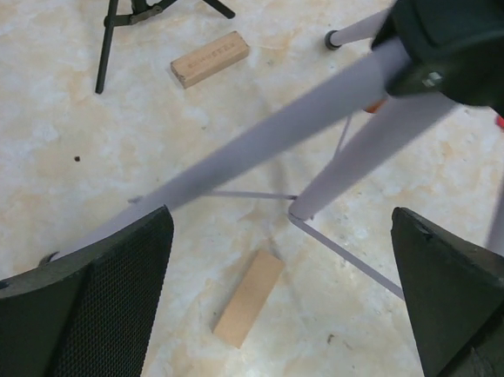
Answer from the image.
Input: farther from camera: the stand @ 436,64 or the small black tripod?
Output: the small black tripod
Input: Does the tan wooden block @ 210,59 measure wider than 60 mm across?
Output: no
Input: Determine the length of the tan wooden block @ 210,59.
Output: 77 mm
